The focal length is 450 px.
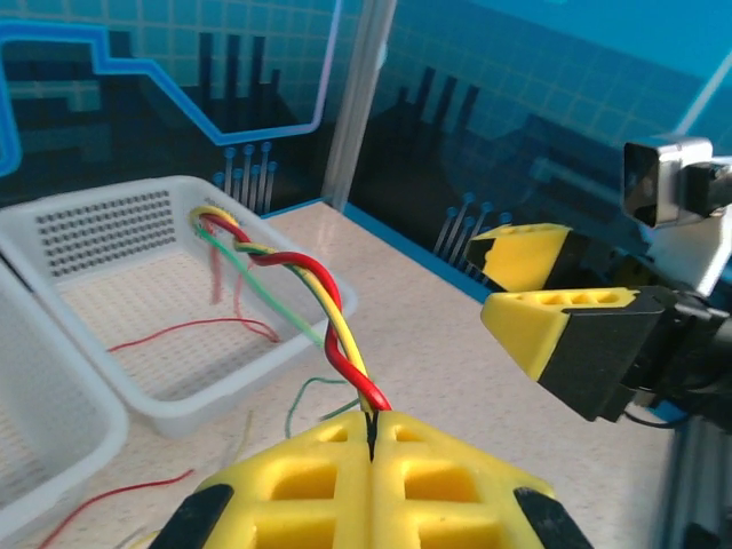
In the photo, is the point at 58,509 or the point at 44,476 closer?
the point at 58,509

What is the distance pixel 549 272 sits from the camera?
0.29m

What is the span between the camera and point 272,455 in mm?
71

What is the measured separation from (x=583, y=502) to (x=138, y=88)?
0.71 m

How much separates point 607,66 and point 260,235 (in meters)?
0.52

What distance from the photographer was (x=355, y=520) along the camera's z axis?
56 mm

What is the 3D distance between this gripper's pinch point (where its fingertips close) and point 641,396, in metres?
0.18

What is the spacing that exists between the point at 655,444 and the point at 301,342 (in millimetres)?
510

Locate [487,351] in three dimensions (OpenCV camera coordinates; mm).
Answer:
(181, 116, 662)

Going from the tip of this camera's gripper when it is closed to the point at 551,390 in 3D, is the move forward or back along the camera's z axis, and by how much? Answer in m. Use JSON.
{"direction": "forward", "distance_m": 0.104}

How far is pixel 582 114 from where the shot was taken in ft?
2.07

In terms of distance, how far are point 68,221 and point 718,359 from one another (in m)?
0.63

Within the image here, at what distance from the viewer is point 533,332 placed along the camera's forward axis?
0.632 ft

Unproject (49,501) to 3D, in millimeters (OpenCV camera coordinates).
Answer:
(-199, 143, 277)

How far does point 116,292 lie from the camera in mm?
562

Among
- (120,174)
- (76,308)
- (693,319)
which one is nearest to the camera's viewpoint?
(693,319)

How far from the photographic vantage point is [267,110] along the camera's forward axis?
70.7 centimetres

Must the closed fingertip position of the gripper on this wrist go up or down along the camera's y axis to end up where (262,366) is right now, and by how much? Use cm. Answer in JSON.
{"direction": "down", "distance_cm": 5.0}

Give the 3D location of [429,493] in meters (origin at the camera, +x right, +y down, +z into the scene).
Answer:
(0.010, 0.036, 0.072)

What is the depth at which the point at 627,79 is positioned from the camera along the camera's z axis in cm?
58.5

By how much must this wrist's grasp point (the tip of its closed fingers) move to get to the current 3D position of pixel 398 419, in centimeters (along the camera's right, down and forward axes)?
(0.5, -0.7, -0.8)

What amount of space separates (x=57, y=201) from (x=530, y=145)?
2.139 feet

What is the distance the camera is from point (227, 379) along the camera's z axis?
38.4cm

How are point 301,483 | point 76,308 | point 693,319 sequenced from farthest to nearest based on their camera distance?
point 76,308 > point 693,319 > point 301,483

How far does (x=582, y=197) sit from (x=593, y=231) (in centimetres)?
5.5

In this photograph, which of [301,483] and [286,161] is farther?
[286,161]
